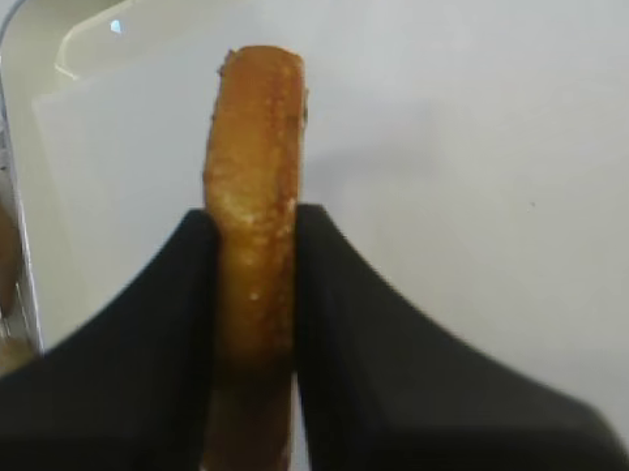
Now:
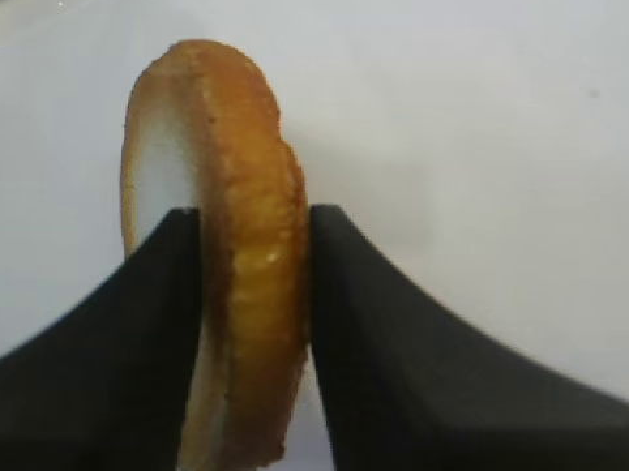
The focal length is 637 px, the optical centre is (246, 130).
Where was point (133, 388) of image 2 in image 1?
on the gripper
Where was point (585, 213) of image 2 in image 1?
out of view
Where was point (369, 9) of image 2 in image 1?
out of view
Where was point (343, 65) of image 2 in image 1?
[584, 7]
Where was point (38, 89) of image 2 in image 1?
[264, 37]
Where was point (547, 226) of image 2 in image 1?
out of view
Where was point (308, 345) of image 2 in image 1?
on the gripper
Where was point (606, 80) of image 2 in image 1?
out of view
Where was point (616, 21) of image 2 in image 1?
out of view
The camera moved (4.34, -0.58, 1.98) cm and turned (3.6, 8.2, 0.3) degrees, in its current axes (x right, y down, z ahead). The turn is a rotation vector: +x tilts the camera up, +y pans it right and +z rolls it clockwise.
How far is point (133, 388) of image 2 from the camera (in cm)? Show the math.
In image 1: it moves with the camera, so can't triangulate
Depth by eye ≈ 6.2 cm
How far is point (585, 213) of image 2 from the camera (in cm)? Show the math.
In image 1: out of view, so can't triangulate
Depth by eye ≈ 16.1 cm
